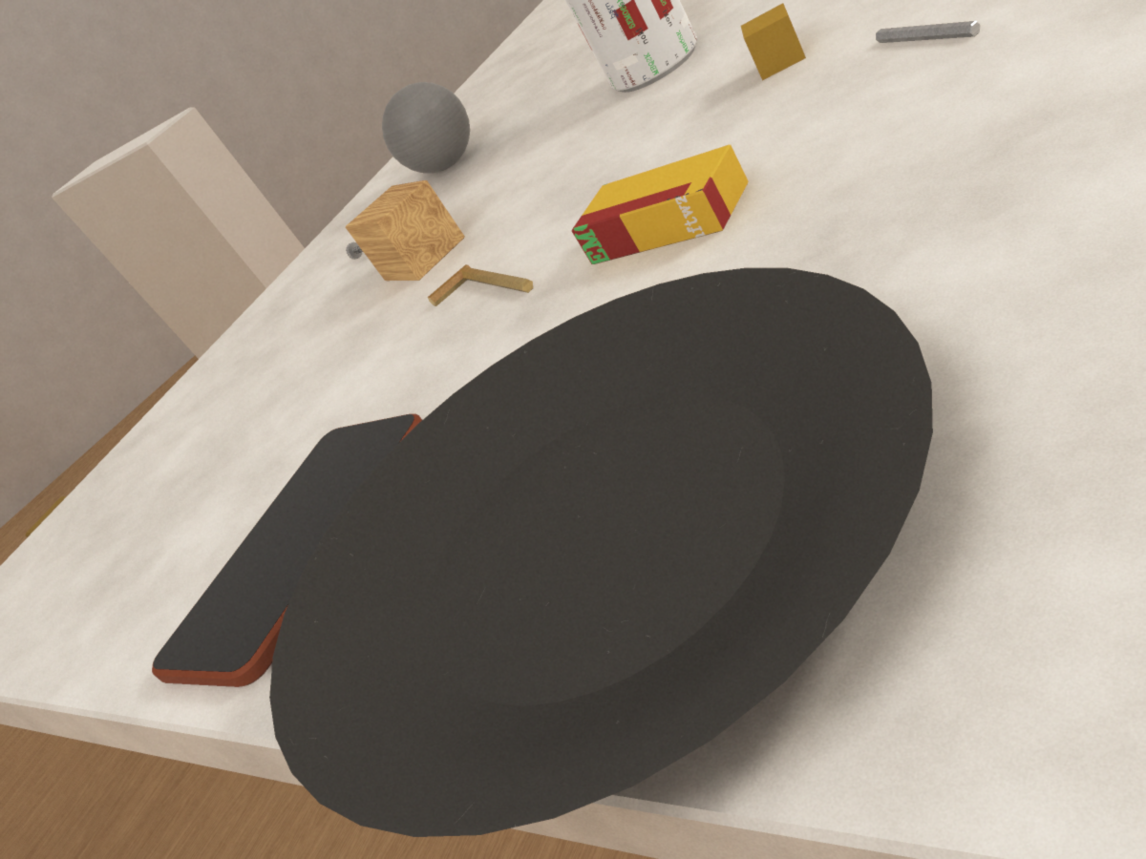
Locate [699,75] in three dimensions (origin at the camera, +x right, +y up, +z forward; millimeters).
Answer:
(80, 223, 621)

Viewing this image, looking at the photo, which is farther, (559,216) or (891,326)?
(559,216)

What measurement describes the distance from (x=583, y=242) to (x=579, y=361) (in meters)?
0.111

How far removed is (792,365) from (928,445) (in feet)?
0.266

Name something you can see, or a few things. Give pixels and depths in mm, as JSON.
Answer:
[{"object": "box", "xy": [662, 206], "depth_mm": 444}, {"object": "block", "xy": [406, 231], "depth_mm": 594}]

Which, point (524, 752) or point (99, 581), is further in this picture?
point (99, 581)

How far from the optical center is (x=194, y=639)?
0.393m

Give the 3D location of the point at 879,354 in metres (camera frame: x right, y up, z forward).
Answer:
(0.088, 0.022, 0.285)

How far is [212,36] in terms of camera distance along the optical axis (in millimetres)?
3350

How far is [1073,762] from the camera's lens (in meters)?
0.191

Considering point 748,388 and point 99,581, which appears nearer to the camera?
point 748,388

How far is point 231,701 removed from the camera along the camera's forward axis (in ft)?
1.185

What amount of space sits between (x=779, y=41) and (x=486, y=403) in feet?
0.958

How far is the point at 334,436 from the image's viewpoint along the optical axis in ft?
1.547

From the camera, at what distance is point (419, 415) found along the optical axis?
0.460 m

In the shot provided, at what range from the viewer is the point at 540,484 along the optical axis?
35.6cm

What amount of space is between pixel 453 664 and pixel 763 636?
110 mm

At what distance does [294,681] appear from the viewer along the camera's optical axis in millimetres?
312
